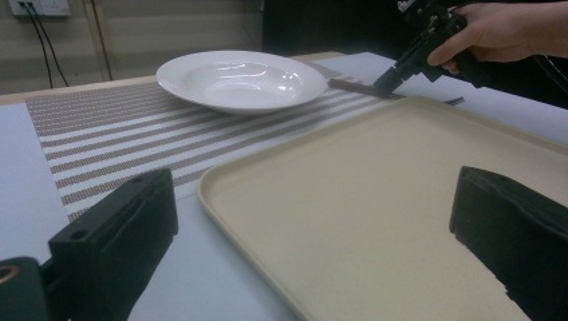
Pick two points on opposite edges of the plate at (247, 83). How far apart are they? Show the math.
Actual span ≈ 20.2 cm
Edges: (160, 82), (326, 82)
Apparent span = 326 - 160 = 166 px
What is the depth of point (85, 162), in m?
0.252
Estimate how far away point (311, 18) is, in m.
1.395
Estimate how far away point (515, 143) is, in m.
0.349
